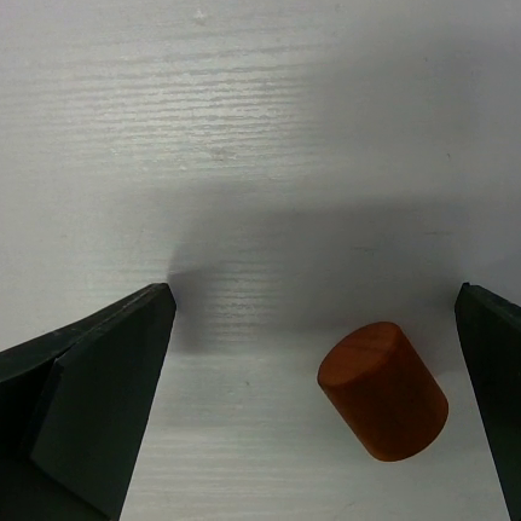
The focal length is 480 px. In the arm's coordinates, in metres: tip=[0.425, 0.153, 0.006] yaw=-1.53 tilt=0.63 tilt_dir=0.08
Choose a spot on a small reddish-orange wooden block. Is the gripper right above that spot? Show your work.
Small reddish-orange wooden block: pixel (376, 378)
Where the gripper would land: (311, 292)
Error right in the image ≈ 0.018 m
Error up in the image ≈ -0.016 m
Image right, in the arm's axes = (cos(yaw), sin(yaw)) = (cos(-1.53), sin(-1.53)) = (0.041, -0.999)
Image up, in the arm's axes = (-sin(yaw), cos(yaw)) = (0.999, 0.041)
Move = error right * image right + error up * image up = 0.018 * (0.041, -0.999) + (-0.016) * (0.999, 0.041) = (-0.015, -0.019) m
Goal = tip + move = (0.425, 0.153) + (-0.015, -0.019) = (0.410, 0.134) m
Length of the move = sqrt((-0.015)^2 + (-0.019)^2) = 0.024 m
Lined up (within 0.02 m)? 0.024 >= 0.02, so no
